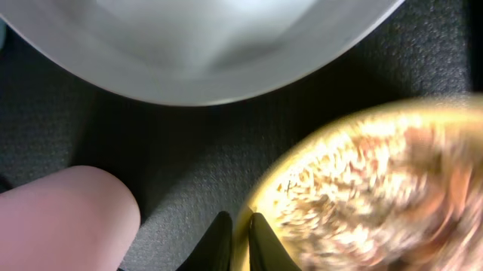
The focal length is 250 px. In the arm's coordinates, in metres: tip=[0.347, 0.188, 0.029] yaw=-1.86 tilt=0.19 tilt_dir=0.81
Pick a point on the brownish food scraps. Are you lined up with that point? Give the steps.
Brownish food scraps: pixel (362, 196)
Where the gripper would land: (251, 178)
Offset right in the image ~ 0.050 m
Offset up in the image ~ 0.005 m (measured in the arm's xy plane; from this camera angle, the point appears below the landing spot)
Image right, in the arm's axes = (cos(yaw), sin(yaw)) = (cos(-1.86), sin(-1.86)) = (-0.285, -0.958)
Image up, in the arm's axes = (-sin(yaw), cos(yaw)) = (0.958, -0.285)
Move = offset right * image right + offset up * image up = 0.050 * (-0.285, -0.958) + 0.005 * (0.958, -0.285) = (-0.009, -0.049) m
Goal = tip + move = (0.347, 0.188) + (-0.009, -0.049) = (0.338, 0.139) m
Distance to move = sqrt((-0.009)**2 + (-0.049)**2) = 0.050 m
Lined up (within 0.02 m)? 0.050 >= 0.02, so no
